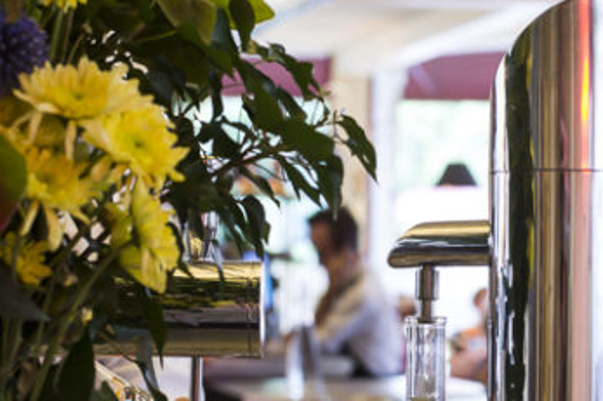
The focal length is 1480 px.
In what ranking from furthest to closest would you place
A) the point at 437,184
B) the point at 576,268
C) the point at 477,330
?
the point at 437,184 → the point at 477,330 → the point at 576,268

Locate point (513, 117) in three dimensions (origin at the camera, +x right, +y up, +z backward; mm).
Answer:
(118, 46, -818)

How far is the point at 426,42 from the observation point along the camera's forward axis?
11308mm

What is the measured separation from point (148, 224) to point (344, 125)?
0.19 m

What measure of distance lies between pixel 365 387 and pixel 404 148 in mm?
9421

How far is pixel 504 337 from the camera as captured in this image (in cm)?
81

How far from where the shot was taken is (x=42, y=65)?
655 millimetres

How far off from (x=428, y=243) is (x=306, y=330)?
417 cm

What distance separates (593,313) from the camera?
787 millimetres

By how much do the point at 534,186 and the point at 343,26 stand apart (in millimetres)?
11726

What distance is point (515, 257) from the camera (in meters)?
0.81

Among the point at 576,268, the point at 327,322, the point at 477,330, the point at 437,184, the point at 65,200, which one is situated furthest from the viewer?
the point at 437,184

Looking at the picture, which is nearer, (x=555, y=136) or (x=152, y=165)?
(x=152, y=165)

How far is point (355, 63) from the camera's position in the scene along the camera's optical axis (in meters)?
13.1

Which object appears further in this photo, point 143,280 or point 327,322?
point 327,322

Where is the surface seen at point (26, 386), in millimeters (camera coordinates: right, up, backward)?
(-129, -88, -706)

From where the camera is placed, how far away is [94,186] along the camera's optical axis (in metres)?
0.65

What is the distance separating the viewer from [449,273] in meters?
13.7

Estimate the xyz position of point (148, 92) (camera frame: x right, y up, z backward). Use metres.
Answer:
(-0.08, 0.05, -0.77)

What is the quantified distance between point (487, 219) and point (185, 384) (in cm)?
144

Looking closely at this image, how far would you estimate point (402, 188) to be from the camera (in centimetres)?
1430

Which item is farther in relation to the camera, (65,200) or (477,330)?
(477,330)

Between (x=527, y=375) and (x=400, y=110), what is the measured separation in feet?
44.3
